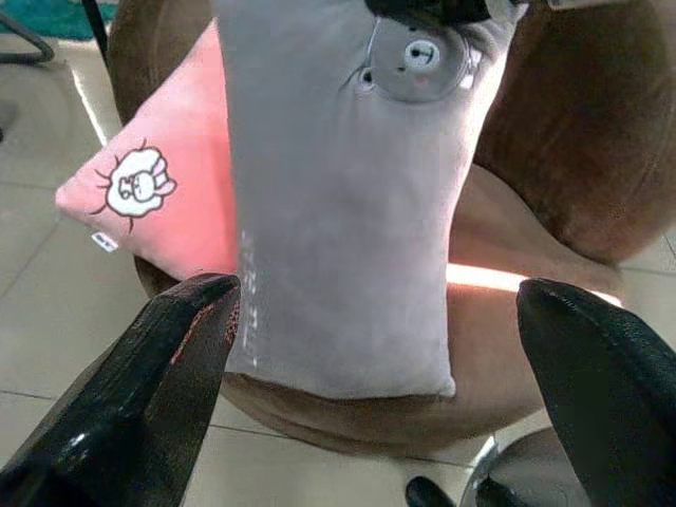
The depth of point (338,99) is 0.33 metres.
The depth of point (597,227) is 0.66 metres.
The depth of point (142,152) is 0.50 metres.
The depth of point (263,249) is 0.40 metres.
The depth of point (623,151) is 0.58 metres.
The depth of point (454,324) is 0.55 metres.
